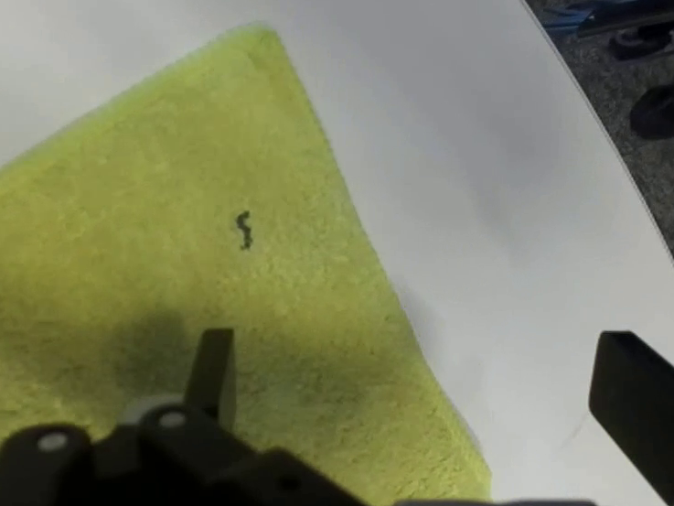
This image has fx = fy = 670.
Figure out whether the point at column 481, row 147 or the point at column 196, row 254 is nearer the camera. point at column 196, row 254
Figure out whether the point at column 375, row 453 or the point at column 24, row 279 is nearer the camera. point at column 24, row 279
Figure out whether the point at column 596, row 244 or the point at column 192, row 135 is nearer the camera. point at column 192, row 135
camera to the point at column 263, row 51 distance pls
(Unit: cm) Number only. 17.3
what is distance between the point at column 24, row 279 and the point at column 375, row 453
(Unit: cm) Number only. 11.4
